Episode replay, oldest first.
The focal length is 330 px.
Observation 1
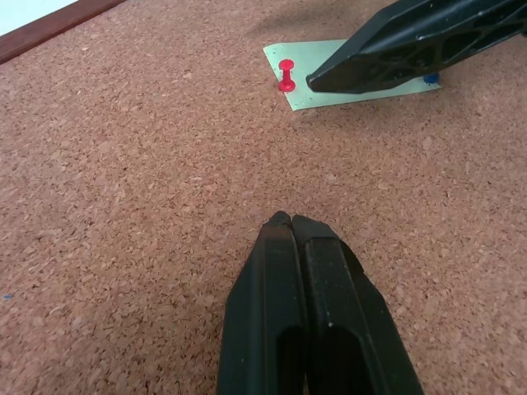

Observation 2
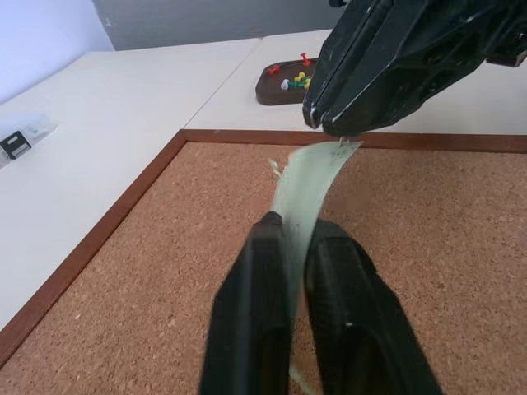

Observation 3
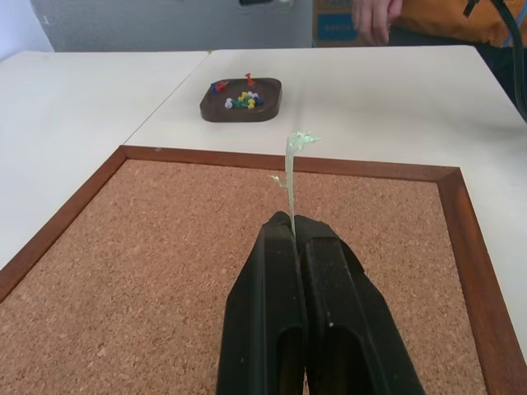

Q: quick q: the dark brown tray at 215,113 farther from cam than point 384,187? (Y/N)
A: Y
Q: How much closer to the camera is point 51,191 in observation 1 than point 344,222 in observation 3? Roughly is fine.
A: 10cm
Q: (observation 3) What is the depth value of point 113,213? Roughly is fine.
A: 24cm
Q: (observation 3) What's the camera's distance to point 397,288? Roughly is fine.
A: 18cm
